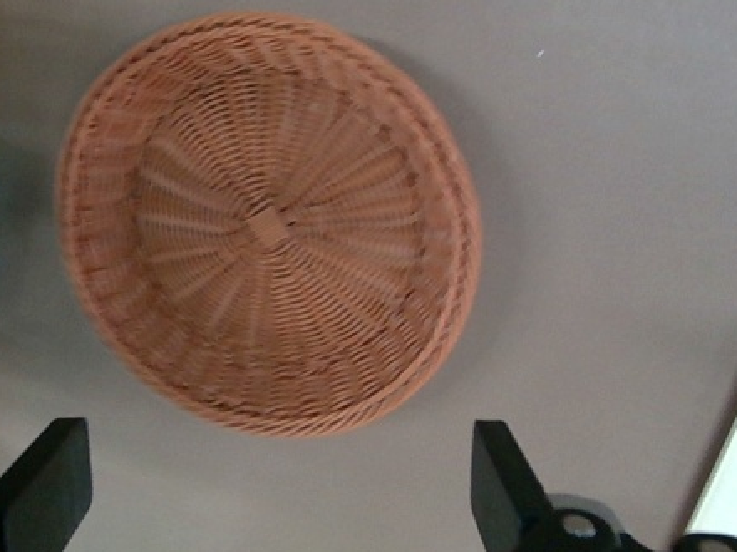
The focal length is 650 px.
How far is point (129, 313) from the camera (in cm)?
49.1
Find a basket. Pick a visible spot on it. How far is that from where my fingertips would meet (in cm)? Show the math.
Where the fingertips would meet: pixel (286, 429), depth: about 16.3 cm
Basket: pixel (268, 208), depth: about 46.6 cm
Ahead = object depth - fingertip depth = 46.6 - 16.3 = 30.3 cm
Right of the fingertips: about -3.5 cm
Down from the fingertips: about -6.2 cm
Distance = sqrt(ahead^2 + right^2 + down^2) = sqrt(30.3^2 + (-3.5)^2 + (-6.2)^2) = 31.1 cm
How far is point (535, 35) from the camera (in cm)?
40.8
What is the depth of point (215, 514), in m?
0.575
